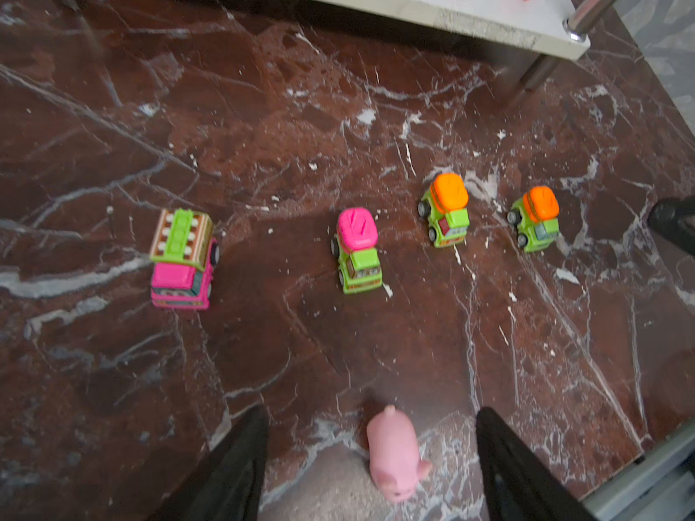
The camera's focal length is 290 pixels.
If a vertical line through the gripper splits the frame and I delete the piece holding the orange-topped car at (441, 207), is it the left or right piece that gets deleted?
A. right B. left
A
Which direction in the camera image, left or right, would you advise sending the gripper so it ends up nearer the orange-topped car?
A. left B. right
B
